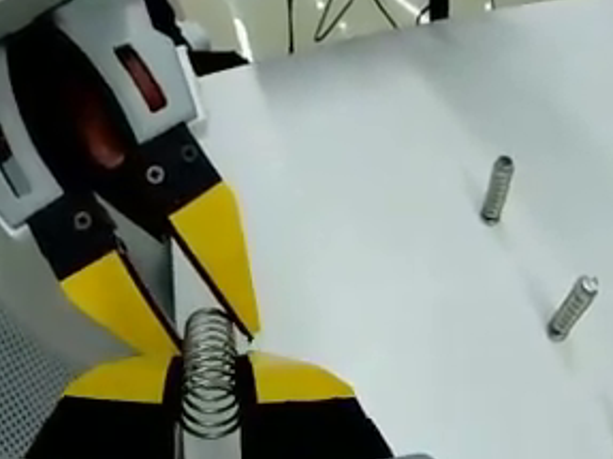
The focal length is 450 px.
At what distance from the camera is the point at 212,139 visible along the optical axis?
426mm

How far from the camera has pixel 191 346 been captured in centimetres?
12.0

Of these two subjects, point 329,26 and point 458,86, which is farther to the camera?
point 329,26

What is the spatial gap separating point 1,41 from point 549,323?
33.3 cm

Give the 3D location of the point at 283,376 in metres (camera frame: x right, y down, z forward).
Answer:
(-0.004, 0.034, 0.101)

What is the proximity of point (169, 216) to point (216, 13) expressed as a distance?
2793mm

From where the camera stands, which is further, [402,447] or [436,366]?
[436,366]

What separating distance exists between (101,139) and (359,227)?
0.227 meters

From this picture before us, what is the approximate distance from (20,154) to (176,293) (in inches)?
8.38

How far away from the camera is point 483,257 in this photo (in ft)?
1.017

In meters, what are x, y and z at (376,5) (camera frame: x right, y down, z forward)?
(0.456, -1.250, 2.355)

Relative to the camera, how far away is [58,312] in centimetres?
24.5

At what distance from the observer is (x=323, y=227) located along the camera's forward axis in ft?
1.130

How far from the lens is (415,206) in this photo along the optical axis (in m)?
0.348

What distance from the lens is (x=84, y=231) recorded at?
12.1 centimetres

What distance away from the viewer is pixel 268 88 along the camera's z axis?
473 mm

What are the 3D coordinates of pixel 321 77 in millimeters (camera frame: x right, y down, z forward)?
(20, -163, 474)

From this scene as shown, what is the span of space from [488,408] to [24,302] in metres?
0.280

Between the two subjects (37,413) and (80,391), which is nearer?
(80,391)

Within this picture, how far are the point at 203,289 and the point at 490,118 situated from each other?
0.303 meters

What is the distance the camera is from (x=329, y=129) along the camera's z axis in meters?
0.418

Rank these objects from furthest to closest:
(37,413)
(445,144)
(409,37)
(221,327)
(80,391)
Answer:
(409,37)
(445,144)
(37,413)
(221,327)
(80,391)

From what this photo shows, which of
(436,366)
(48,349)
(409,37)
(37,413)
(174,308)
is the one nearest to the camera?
(37,413)
